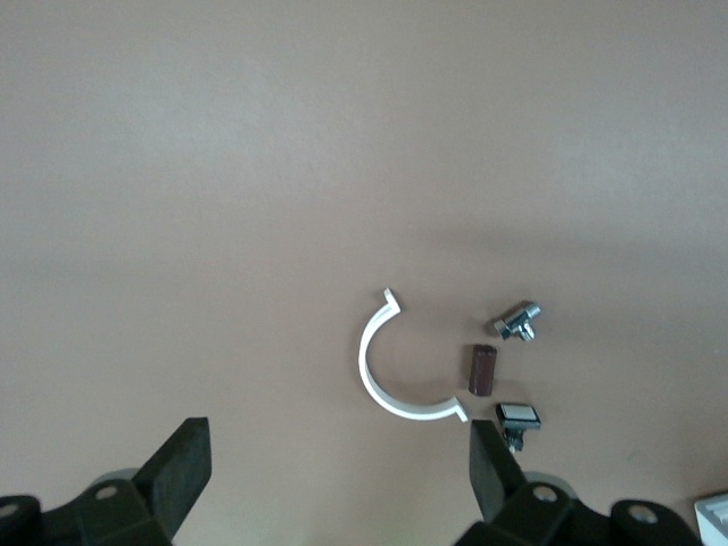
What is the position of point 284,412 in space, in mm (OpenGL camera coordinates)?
(-113, -183, -600)

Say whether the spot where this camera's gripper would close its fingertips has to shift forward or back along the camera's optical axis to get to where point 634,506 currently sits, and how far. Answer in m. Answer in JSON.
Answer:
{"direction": "back", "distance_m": 0.067}

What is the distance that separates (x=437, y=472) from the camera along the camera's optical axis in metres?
0.615

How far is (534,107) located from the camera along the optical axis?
50.5 cm

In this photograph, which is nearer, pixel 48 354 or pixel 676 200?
pixel 676 200

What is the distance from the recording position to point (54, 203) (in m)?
0.544

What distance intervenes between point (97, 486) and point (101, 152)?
510 millimetres

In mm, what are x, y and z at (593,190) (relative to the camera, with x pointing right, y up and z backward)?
(270, 105, -524)

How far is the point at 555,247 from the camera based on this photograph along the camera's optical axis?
541mm

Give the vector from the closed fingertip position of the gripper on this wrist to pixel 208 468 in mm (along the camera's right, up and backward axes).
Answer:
(-49, -9, 0)

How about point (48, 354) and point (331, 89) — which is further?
point (48, 354)

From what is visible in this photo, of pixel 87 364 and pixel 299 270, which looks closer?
pixel 299 270

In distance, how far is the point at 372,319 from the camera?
1.832 feet

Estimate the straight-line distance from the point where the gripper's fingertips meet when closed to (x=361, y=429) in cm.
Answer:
46.2

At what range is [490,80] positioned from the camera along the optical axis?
500mm

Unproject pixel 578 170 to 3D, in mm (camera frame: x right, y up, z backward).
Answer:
(250, 128, -519)

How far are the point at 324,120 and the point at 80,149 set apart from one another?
30.0 centimetres

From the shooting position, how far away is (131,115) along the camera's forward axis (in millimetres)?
518

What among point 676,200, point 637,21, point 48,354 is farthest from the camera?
point 48,354

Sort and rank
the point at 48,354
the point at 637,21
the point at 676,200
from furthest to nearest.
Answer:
the point at 48,354
the point at 676,200
the point at 637,21

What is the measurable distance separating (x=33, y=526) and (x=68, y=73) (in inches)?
22.37

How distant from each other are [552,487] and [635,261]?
52.1 cm

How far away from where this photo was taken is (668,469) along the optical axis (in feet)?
1.987

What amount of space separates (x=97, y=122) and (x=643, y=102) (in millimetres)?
639

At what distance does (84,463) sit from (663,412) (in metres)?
0.808

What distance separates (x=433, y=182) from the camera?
0.527 m

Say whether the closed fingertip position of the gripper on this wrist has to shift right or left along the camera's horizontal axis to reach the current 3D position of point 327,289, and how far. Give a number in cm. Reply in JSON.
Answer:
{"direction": "left", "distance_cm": 4.1}
